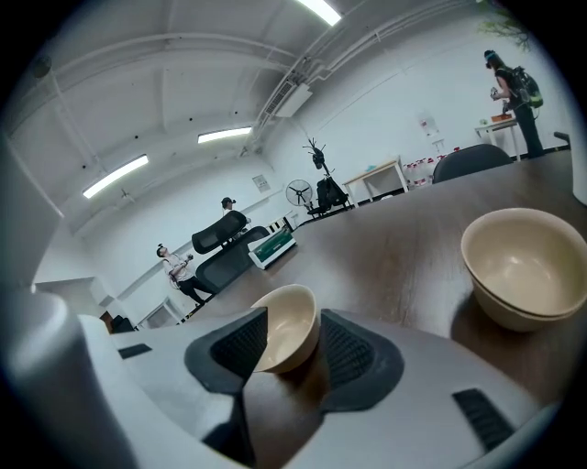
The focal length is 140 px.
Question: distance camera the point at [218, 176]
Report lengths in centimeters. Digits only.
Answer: 323

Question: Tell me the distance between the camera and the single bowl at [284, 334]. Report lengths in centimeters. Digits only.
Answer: 17

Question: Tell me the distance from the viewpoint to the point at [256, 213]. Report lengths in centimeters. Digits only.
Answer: 381

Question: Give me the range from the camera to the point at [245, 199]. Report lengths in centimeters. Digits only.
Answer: 364

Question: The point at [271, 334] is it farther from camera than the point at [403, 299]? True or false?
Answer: True.

